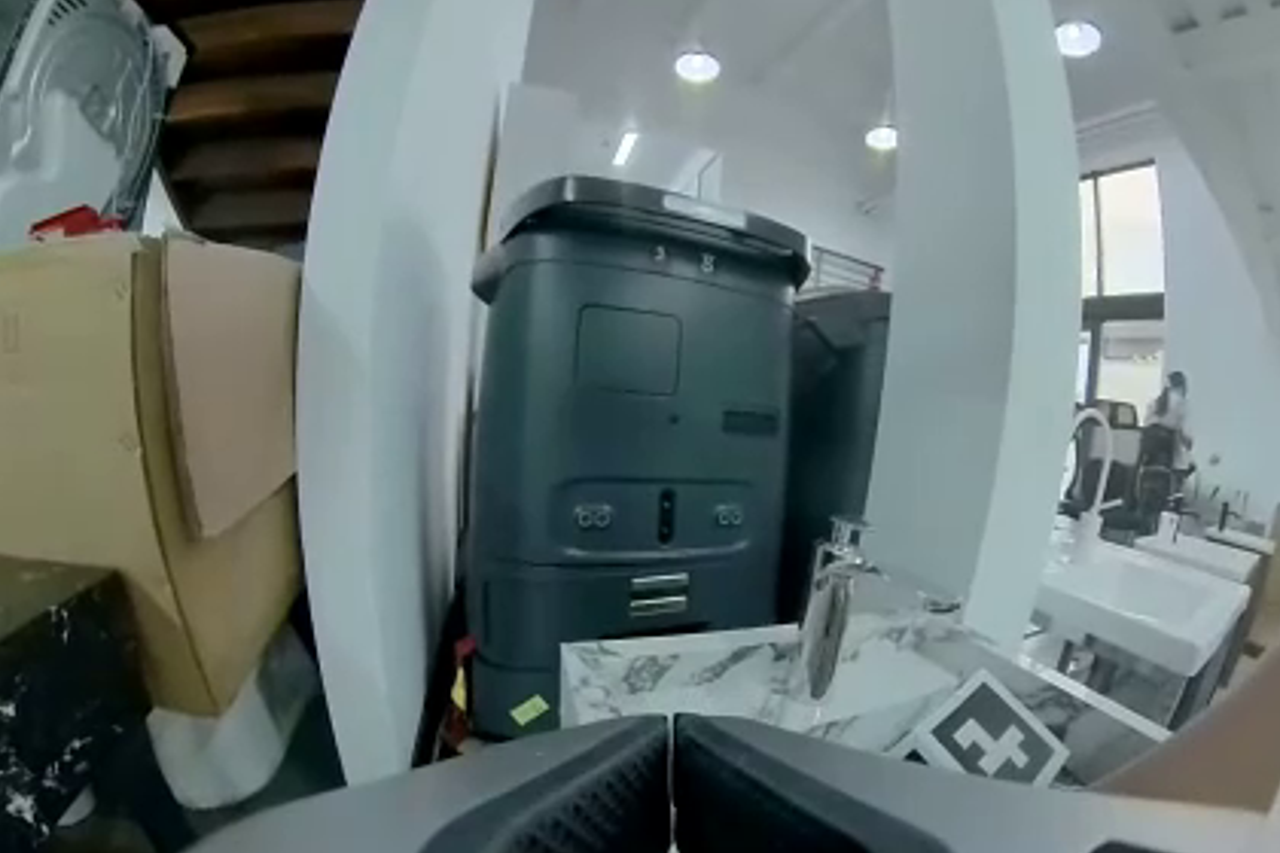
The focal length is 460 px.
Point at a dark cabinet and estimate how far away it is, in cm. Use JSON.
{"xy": [626, 467], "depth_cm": 71.3}
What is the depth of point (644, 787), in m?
0.093
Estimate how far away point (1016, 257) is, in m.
0.504
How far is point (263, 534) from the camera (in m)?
0.439
